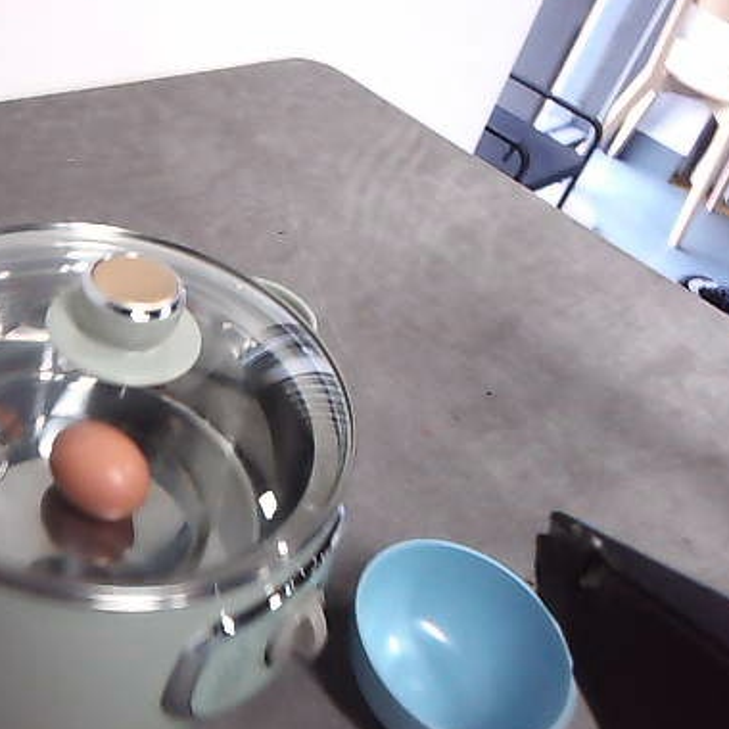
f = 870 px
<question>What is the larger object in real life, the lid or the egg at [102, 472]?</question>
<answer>lid</answer>
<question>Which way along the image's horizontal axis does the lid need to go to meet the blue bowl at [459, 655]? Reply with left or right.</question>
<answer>right</answer>
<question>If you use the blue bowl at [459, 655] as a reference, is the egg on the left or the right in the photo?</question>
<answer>left</answer>
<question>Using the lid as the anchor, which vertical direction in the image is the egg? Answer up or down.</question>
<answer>down</answer>
